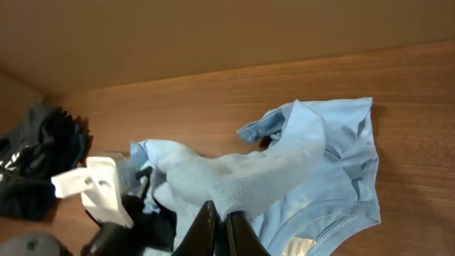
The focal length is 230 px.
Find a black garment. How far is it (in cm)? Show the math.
Location: (40, 148)
Opposite edges: (40, 104), (40, 218)
Size in pixels = 218 - 104 = 114 px
True size ≈ 28.6 cm
Depth = focal length · true size / size in pixels = 230 · 28.6 / 114 = 57.7 cm
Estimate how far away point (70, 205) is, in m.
0.535
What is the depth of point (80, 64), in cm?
63.7
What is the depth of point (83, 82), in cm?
72.2
